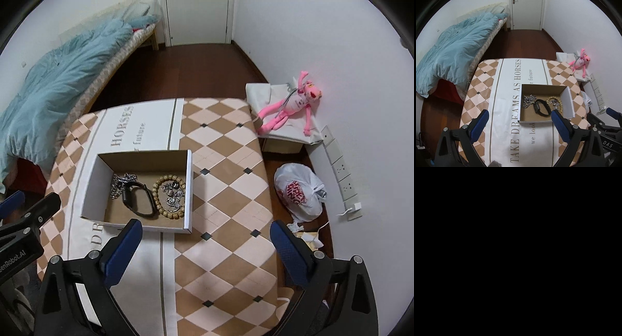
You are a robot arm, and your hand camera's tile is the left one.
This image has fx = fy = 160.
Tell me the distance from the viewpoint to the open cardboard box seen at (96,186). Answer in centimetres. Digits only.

23.8

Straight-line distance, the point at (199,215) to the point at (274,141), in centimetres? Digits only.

59.9

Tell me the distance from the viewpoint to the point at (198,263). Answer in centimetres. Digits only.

23.2

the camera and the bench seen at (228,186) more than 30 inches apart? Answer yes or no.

no

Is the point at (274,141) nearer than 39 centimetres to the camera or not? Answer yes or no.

no

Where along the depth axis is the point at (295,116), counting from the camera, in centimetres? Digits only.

71.2

